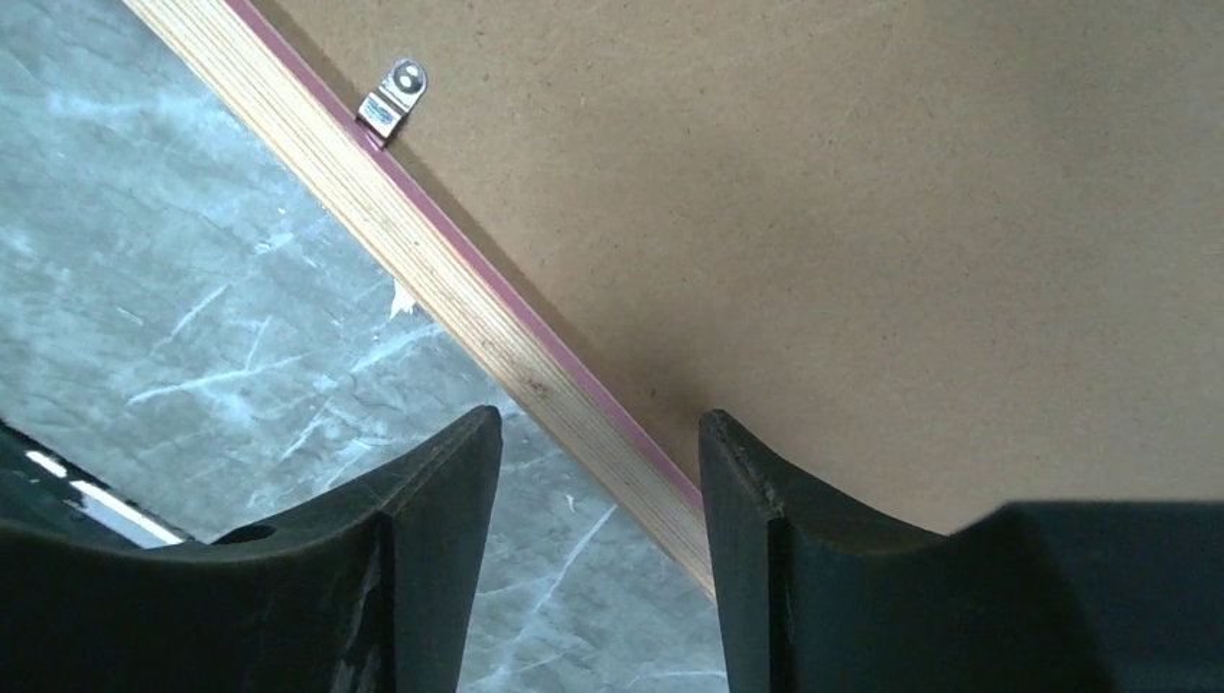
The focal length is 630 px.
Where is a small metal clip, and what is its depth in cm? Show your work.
Location: (384, 109)
Edge pixels: (370, 128), (419, 65)
Apparent size = sqrt((419 - 370)^2 + (128 - 65)^2) = 80 px
Real size ≈ 1.7 cm
Depth = focal length * real size / apparent size = 630 * 1.7 / 80 = 13.4 cm
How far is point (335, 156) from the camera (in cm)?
12.6
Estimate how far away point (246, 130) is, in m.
0.143
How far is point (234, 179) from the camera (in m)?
0.147
